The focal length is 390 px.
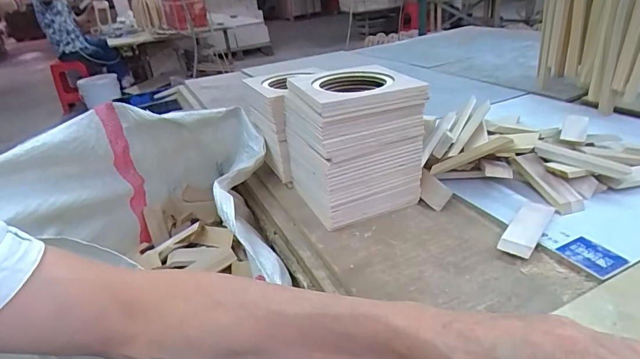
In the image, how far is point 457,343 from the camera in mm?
209

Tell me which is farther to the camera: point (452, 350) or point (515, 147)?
point (515, 147)

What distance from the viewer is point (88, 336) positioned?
25.3 cm

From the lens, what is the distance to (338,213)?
43.8 centimetres

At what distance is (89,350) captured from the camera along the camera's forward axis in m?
0.260

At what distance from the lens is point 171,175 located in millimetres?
704

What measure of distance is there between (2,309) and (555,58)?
91.0 centimetres

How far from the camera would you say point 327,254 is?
414mm

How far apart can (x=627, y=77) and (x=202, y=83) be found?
3.691 ft

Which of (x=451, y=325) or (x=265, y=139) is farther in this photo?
(x=265, y=139)

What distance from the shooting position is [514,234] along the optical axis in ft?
1.256

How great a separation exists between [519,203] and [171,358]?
384mm

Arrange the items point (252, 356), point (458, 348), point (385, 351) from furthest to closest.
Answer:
point (252, 356) → point (385, 351) → point (458, 348)

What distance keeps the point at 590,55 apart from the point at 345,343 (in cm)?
70.2

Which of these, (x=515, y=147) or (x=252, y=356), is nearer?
(x=252, y=356)

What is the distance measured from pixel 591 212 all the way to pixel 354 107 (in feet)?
0.939

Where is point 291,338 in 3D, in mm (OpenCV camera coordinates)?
(-19, 104, 252)

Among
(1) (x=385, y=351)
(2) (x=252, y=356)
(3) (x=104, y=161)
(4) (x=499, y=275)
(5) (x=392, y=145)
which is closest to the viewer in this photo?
(1) (x=385, y=351)

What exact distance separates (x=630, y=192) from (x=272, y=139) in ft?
1.444

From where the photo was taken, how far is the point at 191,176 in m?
0.733

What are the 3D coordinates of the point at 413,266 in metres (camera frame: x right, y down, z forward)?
(0.092, 0.087, 0.382)

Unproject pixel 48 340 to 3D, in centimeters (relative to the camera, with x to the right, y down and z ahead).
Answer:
(-17.2, 10.3, 24.5)

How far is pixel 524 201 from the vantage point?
0.434 m
